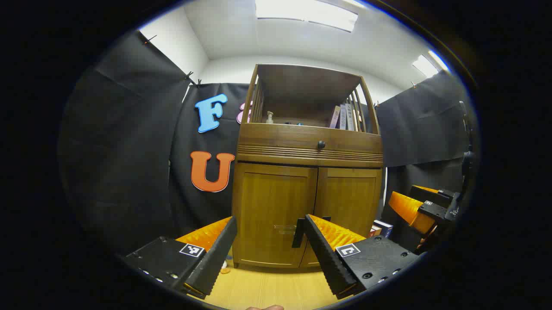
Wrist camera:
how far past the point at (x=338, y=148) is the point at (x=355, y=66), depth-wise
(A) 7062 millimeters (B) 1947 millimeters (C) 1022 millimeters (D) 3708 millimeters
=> (C)
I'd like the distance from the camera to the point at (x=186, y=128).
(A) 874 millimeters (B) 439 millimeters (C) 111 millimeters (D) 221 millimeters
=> (A)
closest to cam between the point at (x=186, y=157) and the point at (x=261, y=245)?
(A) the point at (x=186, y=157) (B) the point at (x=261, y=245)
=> (B)
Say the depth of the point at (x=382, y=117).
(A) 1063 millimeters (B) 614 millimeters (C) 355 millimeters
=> (A)
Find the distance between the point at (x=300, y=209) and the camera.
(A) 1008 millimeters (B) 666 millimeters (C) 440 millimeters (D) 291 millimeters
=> (C)
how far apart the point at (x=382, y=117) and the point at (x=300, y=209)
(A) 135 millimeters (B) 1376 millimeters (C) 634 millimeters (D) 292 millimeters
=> (B)
